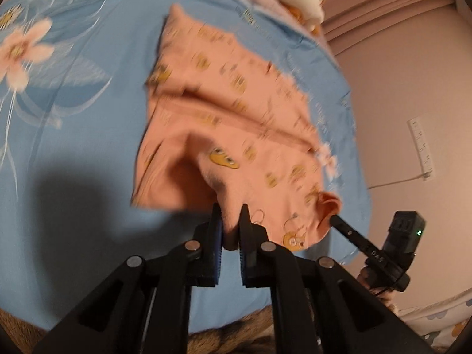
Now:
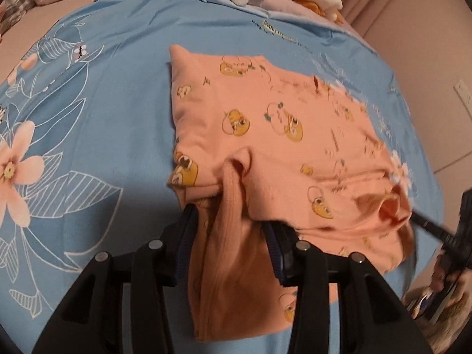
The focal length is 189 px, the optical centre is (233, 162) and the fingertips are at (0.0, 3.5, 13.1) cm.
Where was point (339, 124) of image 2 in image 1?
[277, 98]
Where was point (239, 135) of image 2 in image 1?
[200, 69]
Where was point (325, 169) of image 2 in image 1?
[254, 114]
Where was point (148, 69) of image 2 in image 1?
[150, 14]
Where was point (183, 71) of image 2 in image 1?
[177, 20]
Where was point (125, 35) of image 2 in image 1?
out of view
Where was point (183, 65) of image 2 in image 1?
[178, 17]
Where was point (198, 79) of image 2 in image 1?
[185, 29]
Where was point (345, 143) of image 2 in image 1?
[278, 111]
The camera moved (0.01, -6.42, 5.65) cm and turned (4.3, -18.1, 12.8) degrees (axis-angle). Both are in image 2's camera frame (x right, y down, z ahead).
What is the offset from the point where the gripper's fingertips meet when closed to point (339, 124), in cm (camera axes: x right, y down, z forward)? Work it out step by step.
Match in image 1: (277, 98)
Lens distortion: large, but it has little effect on this depth
Without the rotation = (277, 98) rotated by (-4.3, 18.1, -12.8) degrees = (328, 91)
Shift in y = 91 − 124 = -33 px
Pixels from centre = 91 − 162 = -71 px
Depth = (focal length × move down − pixels from centre × move ahead) / shift = (189 × (-6.42) − (-71) × 5.65) / (-33) = (-1213.38 − (-401.15)) / (-33) = -812.23 / (-33) = 24.6 cm
Right of the camera ≈ 15.9 cm
Down from the camera ≈ -5.7 cm
From the fingertips = (right, down, depth) − fingertips = (15.9, -5.7, 24.6) − (0.0, 3.5, 13.1) = (15.9, -9.2, 11.5) cm
Between the fingers? no
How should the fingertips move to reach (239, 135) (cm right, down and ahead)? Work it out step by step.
Match in image 1: (200, 69)
Lens distortion: too large to triangulate
Estimated depth ≈ 14.0 cm
Right of the camera = (x − centre x) × depth / focal length = (239 − 233) × 14.0 / 189 = 0.4 cm
Down from the camera = (y − centre y) × depth / focal length = (135 − 162) × 14.0 / 189 = -2.0 cm
From the fingertips = (right, down, depth) − fingertips = (0.4, -2.0, 14.0) − (0.0, 3.5, 13.1) = (0.4, -5.5, 0.9) cm
Between the fingers? no
